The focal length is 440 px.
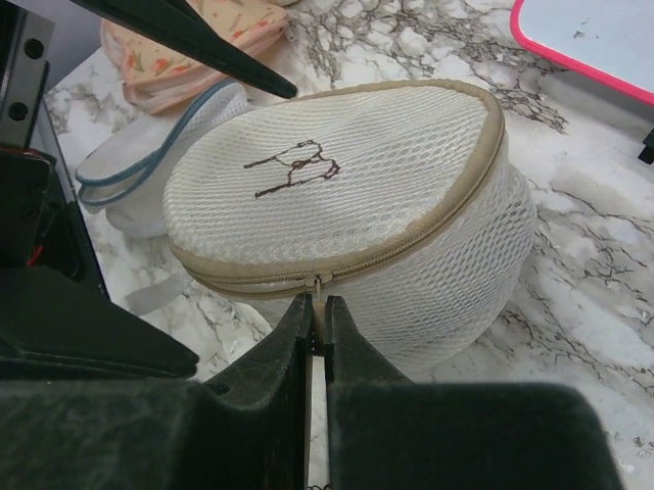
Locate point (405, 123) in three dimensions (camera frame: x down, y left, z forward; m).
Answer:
(-0.050, -0.032, 0.180)

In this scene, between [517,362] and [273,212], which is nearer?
[273,212]

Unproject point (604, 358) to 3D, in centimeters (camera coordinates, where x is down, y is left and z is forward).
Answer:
(6.5, -15.7, 24.4)

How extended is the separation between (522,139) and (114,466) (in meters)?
0.340

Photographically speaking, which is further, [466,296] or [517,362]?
[517,362]

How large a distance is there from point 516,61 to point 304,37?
0.219 metres

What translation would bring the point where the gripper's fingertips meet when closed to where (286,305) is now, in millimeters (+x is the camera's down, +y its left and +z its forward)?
(2, 12, 8)

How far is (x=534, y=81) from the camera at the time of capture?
13.09 inches

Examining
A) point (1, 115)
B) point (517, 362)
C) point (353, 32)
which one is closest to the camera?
point (1, 115)

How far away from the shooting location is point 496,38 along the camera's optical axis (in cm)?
36.3

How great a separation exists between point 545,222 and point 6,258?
0.287 m

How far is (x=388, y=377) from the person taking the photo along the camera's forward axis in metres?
0.079

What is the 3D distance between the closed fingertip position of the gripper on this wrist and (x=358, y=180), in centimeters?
4.9

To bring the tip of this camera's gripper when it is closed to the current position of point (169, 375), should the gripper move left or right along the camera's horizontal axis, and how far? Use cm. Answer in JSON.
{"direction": "left", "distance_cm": 4.2}

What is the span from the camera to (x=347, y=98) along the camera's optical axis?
0.211 metres

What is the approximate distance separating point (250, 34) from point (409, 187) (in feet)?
1.090

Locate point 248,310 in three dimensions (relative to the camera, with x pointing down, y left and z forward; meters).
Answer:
(0.052, 0.061, 0.350)

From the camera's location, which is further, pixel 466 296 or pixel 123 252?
pixel 123 252

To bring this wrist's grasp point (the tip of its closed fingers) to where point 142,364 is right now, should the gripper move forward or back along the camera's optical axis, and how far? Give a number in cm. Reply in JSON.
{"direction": "back", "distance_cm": 2.9}

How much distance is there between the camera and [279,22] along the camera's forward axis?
0.431 meters

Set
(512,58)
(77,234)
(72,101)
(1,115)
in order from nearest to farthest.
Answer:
(1,115) < (512,58) < (77,234) < (72,101)

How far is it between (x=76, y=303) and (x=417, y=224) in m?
0.110

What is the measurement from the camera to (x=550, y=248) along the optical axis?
0.916ft

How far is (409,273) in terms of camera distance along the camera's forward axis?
0.153m

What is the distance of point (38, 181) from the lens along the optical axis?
0.488 feet

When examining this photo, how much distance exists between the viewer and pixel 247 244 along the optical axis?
0.522 feet

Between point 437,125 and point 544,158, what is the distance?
17.2cm
